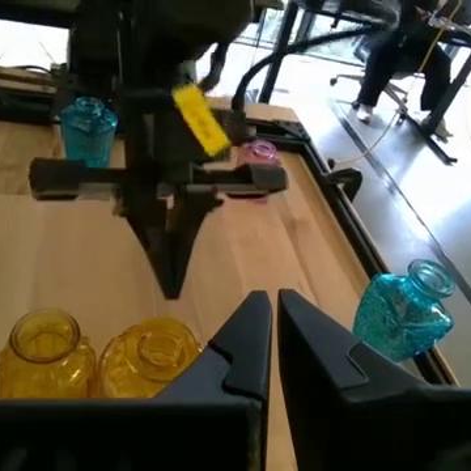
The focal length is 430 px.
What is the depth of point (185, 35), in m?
0.251
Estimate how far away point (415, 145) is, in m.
3.169
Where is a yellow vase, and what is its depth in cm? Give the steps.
Location: (46, 359)
Opposite edges: (0, 354), (94, 354)
Size in pixels = 94 - 0 = 94 px
True size: about 5.1 cm
Depth = focal length * true size / size in pixels = 430 * 5.1 / 94 = 23.3 cm
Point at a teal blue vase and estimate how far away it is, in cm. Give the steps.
Location: (403, 321)
Opposite edges: (375, 277), (437, 339)
Size in pixels = sqrt((437 - 375)^2 + (339 - 277)^2) = 88 px
True size: about 8.3 cm
Depth = focal length * true size / size in pixels = 430 * 8.3 / 88 = 40.6 cm
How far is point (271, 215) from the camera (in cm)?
63.3
